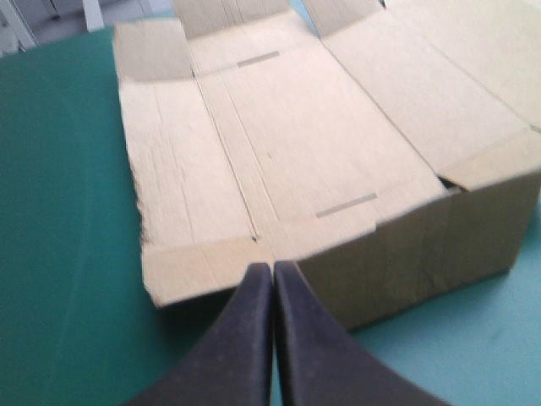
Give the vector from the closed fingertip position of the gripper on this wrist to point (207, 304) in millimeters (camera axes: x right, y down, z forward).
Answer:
(-49, 65, 211)

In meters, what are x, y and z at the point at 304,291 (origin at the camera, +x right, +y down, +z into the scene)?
(0.009, 0.025, 0.097)

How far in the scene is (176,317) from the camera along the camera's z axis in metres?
0.325

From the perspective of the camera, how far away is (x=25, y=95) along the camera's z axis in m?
0.569

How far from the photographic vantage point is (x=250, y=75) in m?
0.533

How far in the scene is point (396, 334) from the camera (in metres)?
0.297

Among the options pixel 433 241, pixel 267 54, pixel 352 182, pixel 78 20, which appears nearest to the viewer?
pixel 433 241

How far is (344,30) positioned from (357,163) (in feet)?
0.836

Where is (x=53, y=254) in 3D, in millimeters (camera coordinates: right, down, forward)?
(-193, 65, 382)

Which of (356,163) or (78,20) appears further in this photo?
(78,20)

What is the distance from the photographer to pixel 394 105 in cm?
45.7

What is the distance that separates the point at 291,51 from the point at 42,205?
0.353m

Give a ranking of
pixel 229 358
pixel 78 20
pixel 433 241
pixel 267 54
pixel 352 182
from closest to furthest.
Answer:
pixel 229 358, pixel 433 241, pixel 352 182, pixel 267 54, pixel 78 20

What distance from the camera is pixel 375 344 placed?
0.294 meters

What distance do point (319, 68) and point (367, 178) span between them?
19.6 centimetres

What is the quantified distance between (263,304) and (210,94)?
450 mm

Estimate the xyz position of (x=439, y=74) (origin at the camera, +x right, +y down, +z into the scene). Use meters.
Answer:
(0.198, -0.124, 0.483)

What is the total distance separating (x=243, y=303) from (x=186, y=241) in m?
0.265

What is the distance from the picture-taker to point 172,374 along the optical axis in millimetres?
67

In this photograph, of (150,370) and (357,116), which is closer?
(150,370)

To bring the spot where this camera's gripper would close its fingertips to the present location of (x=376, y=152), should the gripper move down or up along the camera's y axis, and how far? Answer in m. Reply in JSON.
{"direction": "up", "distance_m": 0.061}

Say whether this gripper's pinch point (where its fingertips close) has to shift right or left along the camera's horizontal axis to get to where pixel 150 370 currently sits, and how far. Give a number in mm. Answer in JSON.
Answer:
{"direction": "left", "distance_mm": 85}

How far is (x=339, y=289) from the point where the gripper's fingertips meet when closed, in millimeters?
160

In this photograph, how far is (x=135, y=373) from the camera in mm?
301

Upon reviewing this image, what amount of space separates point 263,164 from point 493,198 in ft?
0.700

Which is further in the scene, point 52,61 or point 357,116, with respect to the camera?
point 52,61

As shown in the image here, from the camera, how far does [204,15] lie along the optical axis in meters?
0.648
